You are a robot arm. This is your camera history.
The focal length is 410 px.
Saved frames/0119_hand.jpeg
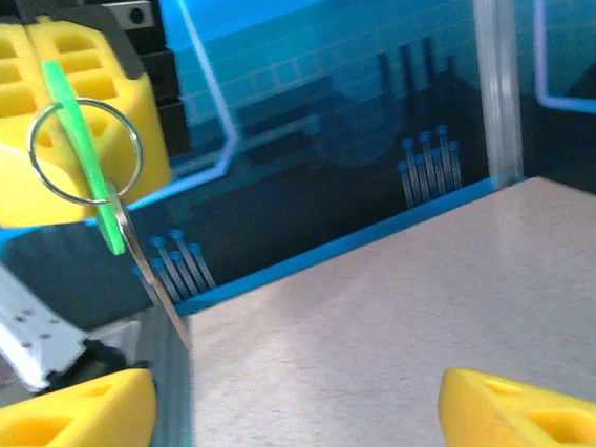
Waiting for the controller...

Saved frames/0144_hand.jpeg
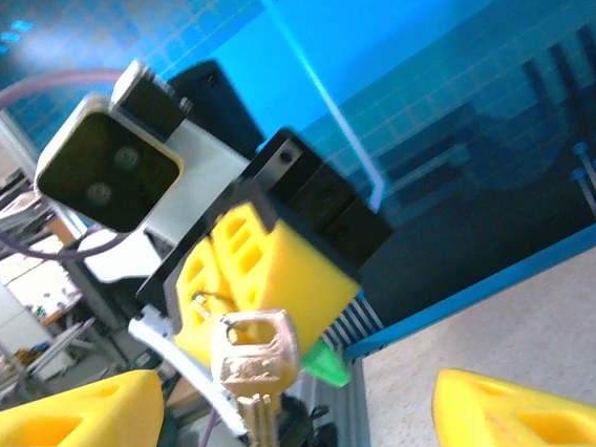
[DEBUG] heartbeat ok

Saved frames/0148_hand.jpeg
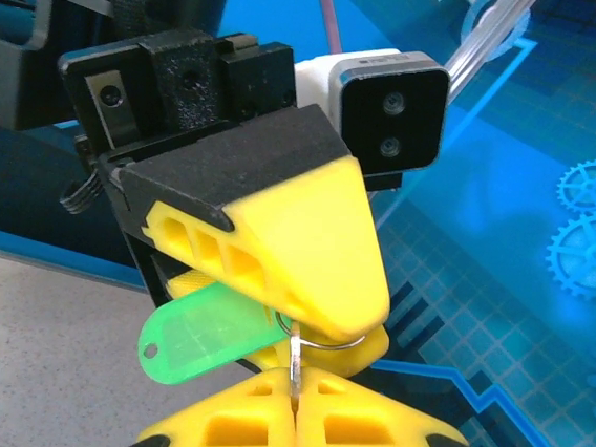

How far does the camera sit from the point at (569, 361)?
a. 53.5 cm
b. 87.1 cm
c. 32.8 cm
a.
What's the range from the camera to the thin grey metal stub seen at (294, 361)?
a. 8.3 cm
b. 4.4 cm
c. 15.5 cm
a.
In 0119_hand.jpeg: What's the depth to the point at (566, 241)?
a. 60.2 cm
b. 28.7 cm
a.
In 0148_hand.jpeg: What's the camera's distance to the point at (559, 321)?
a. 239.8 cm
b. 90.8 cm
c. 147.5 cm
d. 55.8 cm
d.
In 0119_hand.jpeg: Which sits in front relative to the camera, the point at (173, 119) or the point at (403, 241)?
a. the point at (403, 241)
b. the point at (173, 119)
b.
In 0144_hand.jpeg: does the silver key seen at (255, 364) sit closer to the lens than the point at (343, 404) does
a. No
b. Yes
b.
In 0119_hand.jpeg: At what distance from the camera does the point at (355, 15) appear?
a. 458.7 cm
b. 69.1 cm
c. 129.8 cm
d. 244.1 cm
b.
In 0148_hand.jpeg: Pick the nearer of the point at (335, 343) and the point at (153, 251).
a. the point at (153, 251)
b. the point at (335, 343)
b.
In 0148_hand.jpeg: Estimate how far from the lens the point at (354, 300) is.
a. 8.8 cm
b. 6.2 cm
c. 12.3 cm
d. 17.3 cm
a.
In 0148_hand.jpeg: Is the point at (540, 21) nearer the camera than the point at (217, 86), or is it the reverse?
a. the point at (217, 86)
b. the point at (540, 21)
a.
